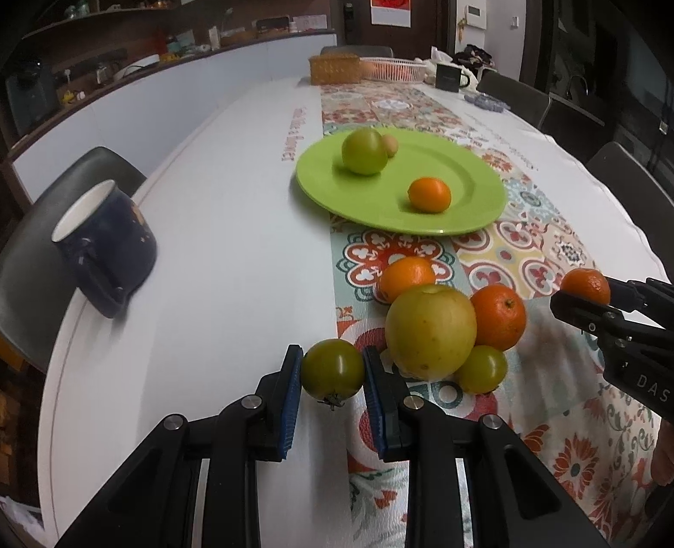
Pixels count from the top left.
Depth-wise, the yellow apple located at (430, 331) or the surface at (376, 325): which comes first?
The closer one is the yellow apple located at (430, 331).
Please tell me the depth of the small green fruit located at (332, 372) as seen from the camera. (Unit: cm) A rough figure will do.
Approximately 10 centimetres.
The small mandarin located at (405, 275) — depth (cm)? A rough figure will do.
It's roughly 15 centimetres from the lens.
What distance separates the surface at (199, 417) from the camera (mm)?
Its depth is about 125 millimetres.
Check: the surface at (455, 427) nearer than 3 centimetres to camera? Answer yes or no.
No.
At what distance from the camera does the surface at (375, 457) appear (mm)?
I'd say 111 millimetres.
